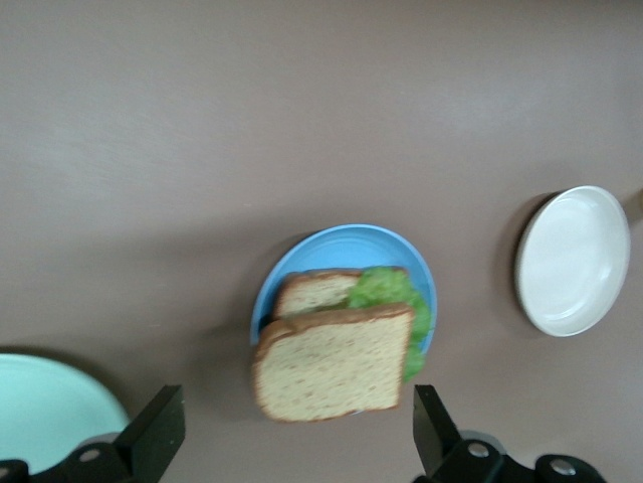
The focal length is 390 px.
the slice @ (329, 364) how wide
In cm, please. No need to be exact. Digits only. 14
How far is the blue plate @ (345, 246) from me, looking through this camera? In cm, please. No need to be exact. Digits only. 39
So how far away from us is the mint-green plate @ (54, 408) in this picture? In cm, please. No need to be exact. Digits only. 32
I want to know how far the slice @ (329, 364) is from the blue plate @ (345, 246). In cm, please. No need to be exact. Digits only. 12
